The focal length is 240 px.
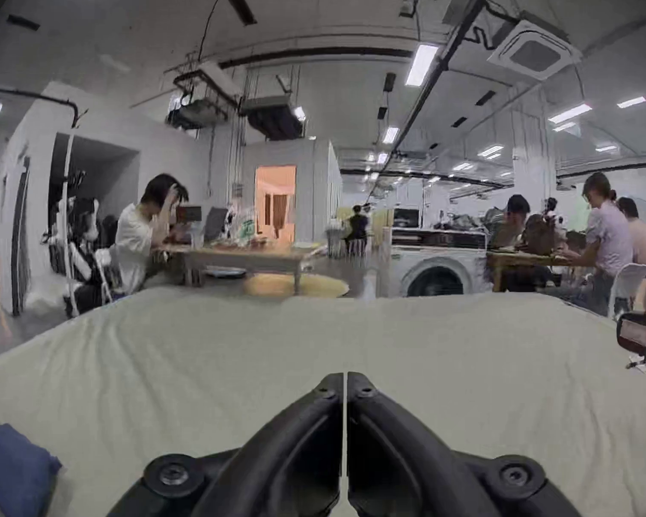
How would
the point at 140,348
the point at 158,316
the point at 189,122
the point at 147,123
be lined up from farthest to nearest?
the point at 189,122 > the point at 147,123 > the point at 158,316 > the point at 140,348

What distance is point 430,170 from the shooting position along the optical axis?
293.28 inches

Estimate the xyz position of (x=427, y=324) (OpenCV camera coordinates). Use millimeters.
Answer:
(311, 198, 672)

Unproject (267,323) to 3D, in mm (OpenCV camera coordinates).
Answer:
(-163, 188, 685)

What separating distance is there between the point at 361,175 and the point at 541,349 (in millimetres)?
7648

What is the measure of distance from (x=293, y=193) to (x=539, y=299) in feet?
19.450

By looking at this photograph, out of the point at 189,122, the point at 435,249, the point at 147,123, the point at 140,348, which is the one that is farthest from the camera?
the point at 189,122

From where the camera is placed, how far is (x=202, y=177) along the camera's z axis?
5518mm

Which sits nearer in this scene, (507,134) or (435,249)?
(435,249)

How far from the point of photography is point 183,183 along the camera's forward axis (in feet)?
16.092

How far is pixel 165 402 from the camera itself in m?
0.308

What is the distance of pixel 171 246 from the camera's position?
1152 millimetres

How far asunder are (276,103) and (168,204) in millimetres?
4462

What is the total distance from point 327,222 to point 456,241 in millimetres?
5221

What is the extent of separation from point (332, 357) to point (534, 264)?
1.410 metres

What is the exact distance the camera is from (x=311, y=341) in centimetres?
58.0

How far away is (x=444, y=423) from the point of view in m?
0.280

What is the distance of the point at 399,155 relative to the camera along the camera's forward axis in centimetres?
738.2

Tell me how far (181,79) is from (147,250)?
14.268 feet

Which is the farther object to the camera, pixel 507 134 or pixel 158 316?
pixel 507 134

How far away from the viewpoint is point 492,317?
0.675 m

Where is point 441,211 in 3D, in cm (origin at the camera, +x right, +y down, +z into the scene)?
(384.1, -157.1, 725.0)

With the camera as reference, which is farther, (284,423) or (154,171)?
(154,171)
